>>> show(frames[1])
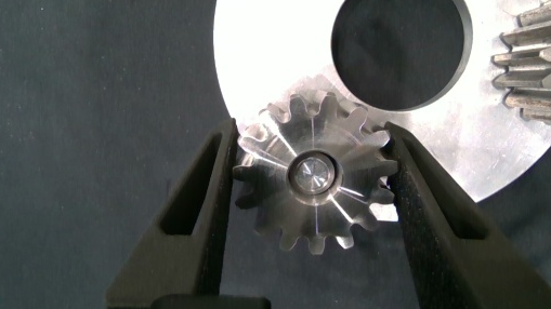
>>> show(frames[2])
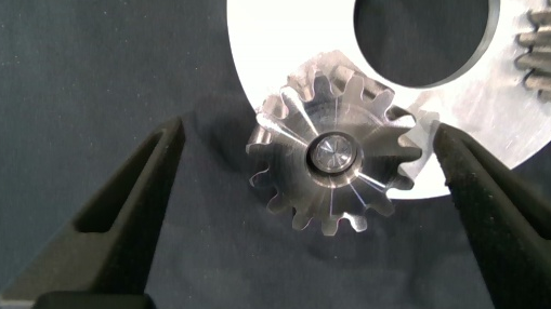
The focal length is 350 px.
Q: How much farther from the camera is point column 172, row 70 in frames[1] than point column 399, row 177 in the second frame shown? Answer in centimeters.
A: 3.6 cm
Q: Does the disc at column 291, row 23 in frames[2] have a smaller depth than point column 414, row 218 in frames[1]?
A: no
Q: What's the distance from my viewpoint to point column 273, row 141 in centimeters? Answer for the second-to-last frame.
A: around 10.0 cm
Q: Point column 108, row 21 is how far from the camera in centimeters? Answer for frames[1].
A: around 13.7 cm
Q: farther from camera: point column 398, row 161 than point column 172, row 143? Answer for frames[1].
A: no
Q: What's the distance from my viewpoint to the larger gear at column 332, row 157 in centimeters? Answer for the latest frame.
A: around 10.4 cm
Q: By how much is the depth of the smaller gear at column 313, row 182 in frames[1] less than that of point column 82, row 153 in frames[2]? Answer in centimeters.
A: 4.0 cm
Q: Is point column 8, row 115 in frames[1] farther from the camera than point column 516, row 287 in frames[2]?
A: yes
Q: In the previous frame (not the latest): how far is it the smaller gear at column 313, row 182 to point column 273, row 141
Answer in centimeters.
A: around 1.7 cm
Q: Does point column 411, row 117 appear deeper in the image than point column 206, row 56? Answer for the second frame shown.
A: no
